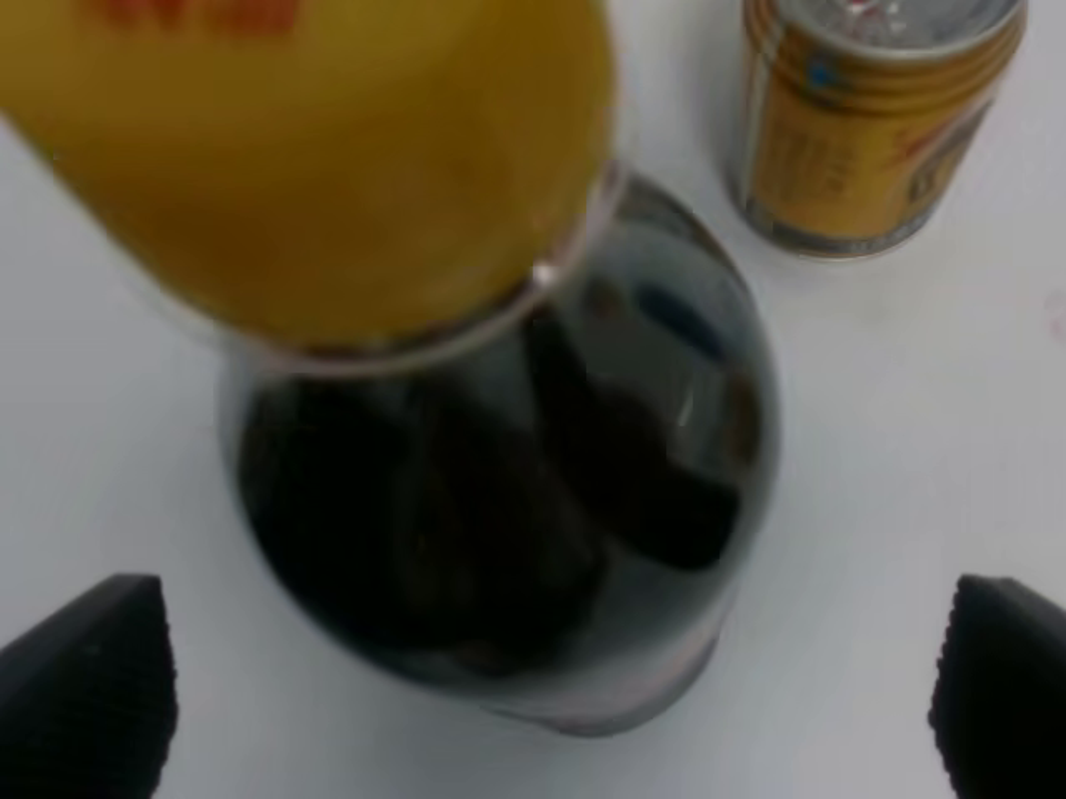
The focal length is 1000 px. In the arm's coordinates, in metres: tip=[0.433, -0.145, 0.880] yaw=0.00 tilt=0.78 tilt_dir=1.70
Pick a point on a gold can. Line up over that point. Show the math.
Gold can: at (868, 92)
Spot straight below the gripper: (620, 743)
Gap right in the picture ≈ 0.063 m
Gap up in the picture ≈ 0.131 m
Picture right, in the arm's axes = (cos(yaw), sin(yaw)) = (cos(0.00), sin(0.00)) = (1.000, 0.000)
Picture up, in the arm's axes = (-sin(yaw), cos(yaw)) = (0.000, 1.000)
Move = gap right × picture right + gap up × picture up = 0.063 × (1.000, 0.000) + 0.131 × (0.000, 1.000) = (0.063, 0.131) m
Goal = tip + move = (0.433, -0.145) + (0.063, 0.131) = (0.496, -0.014) m
Length of the move = √(0.063² + 0.131²) = 0.145 m
Lined up to begin with (within 0.02 m)? 0.145 ≥ 0.02, so no
